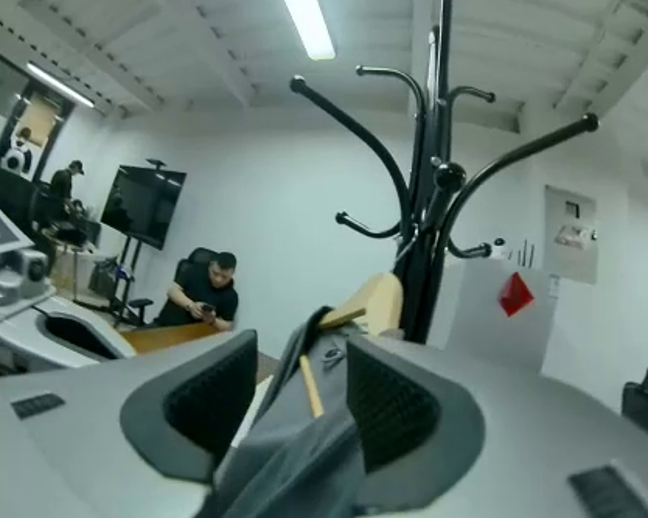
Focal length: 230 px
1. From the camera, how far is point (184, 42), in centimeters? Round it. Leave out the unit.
136
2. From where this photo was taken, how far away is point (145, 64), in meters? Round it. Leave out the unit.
1.64
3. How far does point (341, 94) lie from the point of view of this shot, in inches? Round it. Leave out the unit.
72
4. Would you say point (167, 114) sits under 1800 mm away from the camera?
Nope
